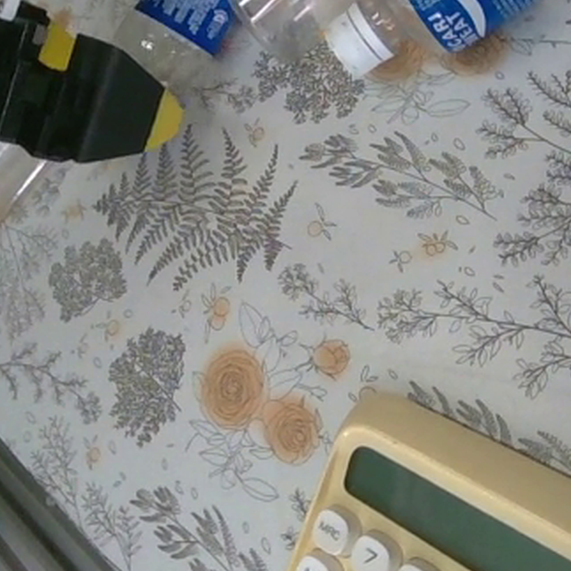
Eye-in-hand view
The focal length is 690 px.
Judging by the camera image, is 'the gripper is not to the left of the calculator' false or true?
false
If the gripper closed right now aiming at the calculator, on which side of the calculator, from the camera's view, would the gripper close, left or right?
left
